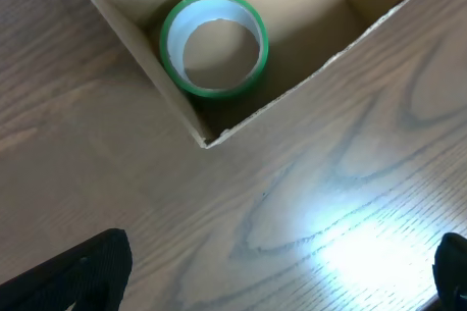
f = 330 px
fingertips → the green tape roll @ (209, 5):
0.245 metres
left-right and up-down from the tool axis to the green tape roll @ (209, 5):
0.061 metres to the left, 0.045 metres up
